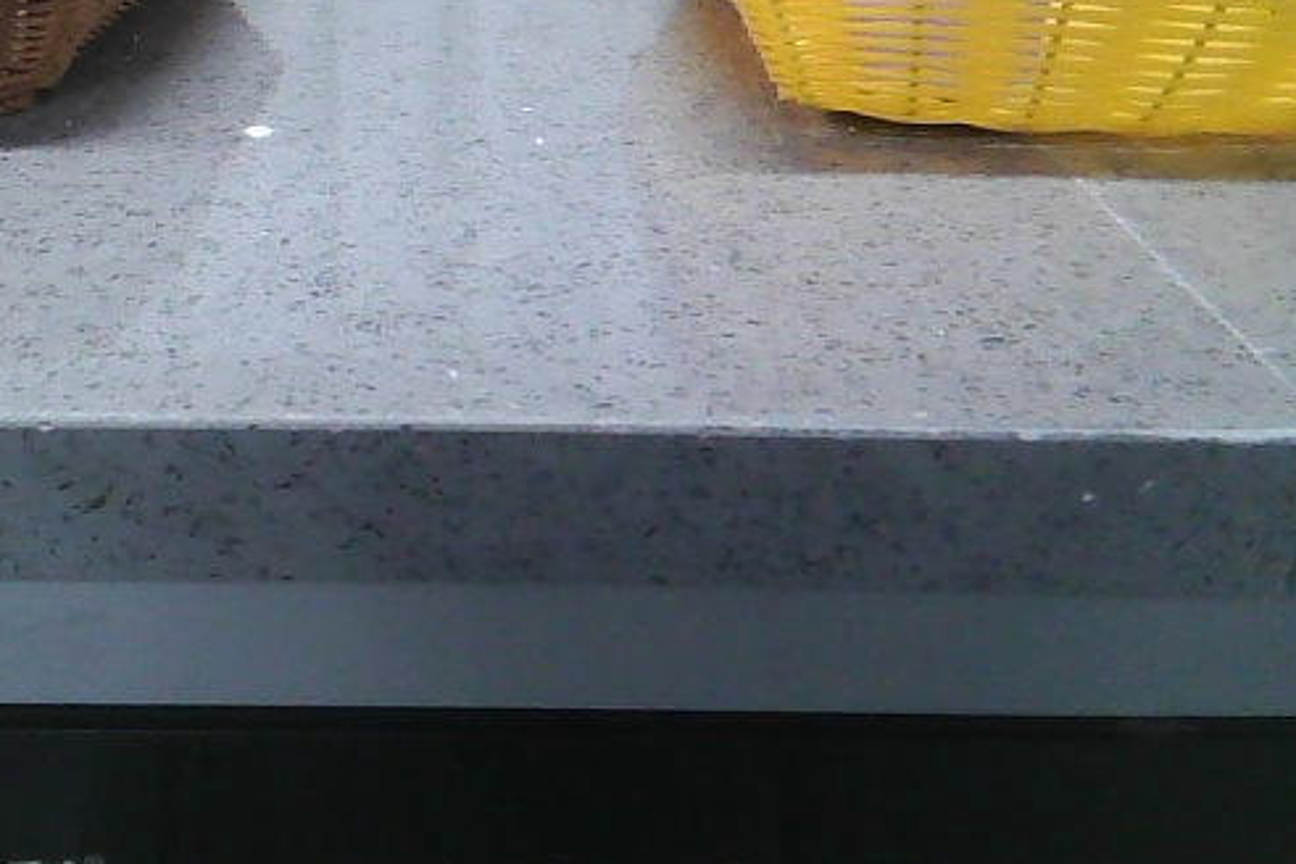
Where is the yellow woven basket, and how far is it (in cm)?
(1162, 6), 33.9 cm
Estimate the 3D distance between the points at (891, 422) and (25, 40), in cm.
27.4
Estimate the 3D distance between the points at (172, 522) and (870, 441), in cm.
13.9
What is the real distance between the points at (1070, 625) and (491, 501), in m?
0.14
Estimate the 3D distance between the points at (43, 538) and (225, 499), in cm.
3.9
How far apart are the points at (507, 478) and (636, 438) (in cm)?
2.7
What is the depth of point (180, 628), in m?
0.29
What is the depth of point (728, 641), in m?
0.29
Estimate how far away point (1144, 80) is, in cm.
35.3
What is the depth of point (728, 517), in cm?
25.7
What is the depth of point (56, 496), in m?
0.26
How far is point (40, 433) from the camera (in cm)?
25.4
